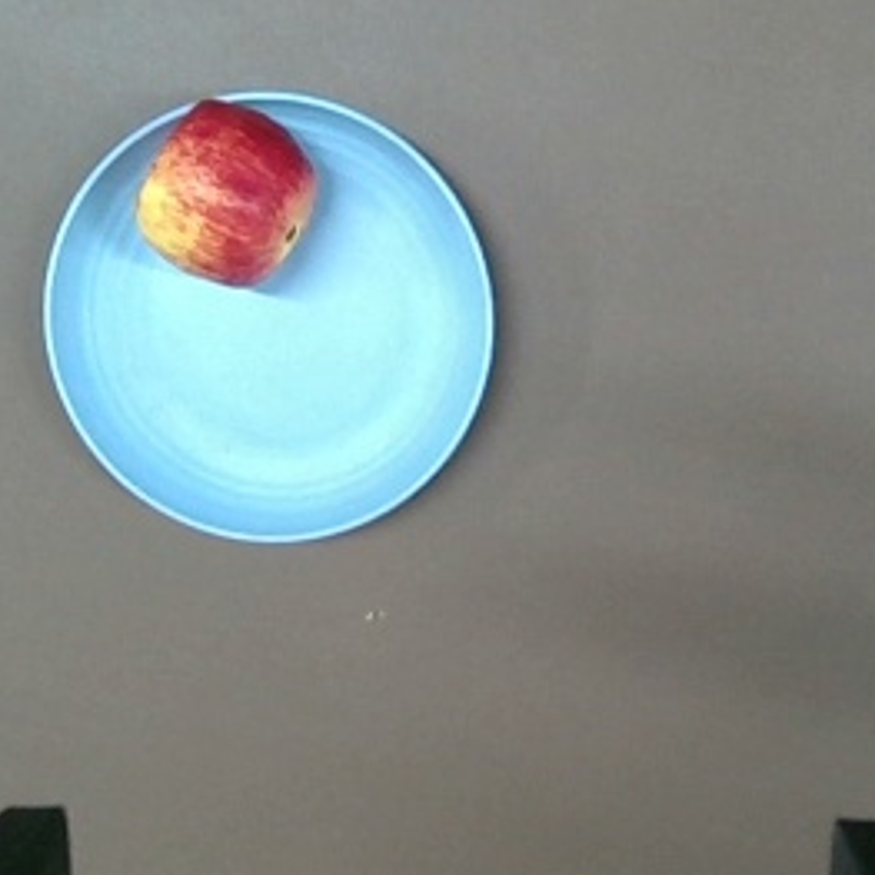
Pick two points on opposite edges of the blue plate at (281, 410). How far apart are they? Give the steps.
Physical span: about 20.1 cm
Opposite edges: (44, 317), (490, 317)
Span in the image = 490 - 44 = 446 px
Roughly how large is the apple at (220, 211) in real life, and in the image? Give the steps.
Physical span: about 7.0 cm
Opposite edges: (192, 269), (268, 118)
Span in the image = sqrt((268 - 192)^2 + (269 - 118)^2) = 169 px
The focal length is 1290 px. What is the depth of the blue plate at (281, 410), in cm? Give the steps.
Distance from the camera = focal length * physical span / span in the image = 1290 * 20.1 / 446 = 58.1 cm
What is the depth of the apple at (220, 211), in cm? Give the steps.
Distance from the camera = focal length * physical span / span in the image = 1290 * 7.0 / 169 = 53.4 cm
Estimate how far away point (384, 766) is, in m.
0.63
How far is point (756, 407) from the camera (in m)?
0.60
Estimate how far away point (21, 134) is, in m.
0.59
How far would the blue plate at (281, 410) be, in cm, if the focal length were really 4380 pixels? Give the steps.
Distance from the camera = focal length * physical span / span in the image = 4380 * 20.1 / 446 = 197.4 cm
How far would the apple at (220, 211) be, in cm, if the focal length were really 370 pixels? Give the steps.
Distance from the camera = focal length * physical span / span in the image = 370 * 7.0 / 169 = 15.3 cm
